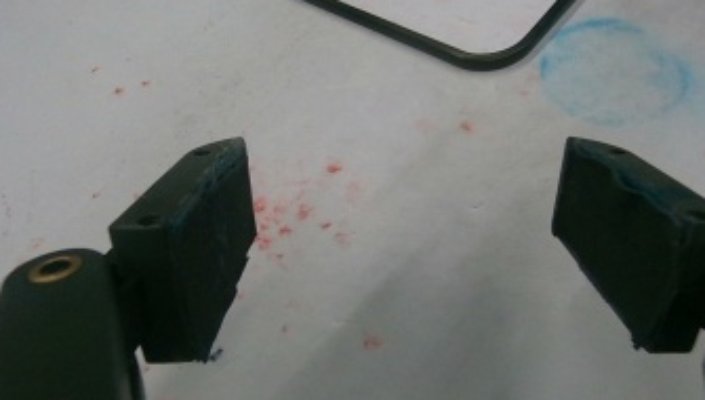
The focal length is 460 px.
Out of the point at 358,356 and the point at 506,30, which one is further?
the point at 506,30

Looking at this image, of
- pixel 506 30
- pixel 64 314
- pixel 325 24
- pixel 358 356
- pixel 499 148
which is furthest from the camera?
pixel 325 24

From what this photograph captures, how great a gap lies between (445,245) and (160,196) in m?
0.077

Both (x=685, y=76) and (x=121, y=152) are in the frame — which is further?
(x=121, y=152)

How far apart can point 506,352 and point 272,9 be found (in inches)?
6.76

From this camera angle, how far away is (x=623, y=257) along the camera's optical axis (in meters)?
0.082

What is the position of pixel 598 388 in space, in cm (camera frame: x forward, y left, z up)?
(10.2, -5.7, -4.4)

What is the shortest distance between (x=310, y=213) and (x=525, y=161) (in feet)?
0.224

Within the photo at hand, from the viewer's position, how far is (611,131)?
0.443 ft

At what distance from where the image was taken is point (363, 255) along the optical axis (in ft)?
0.438

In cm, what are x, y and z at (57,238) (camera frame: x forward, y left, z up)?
(16.3, 10.1, -1.3)

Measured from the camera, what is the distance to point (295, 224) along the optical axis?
0.144 meters

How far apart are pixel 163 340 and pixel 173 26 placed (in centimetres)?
17.9

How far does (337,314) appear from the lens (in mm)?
126

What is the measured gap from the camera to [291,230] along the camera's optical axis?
144 mm

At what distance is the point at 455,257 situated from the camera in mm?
126

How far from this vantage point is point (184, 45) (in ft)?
0.678
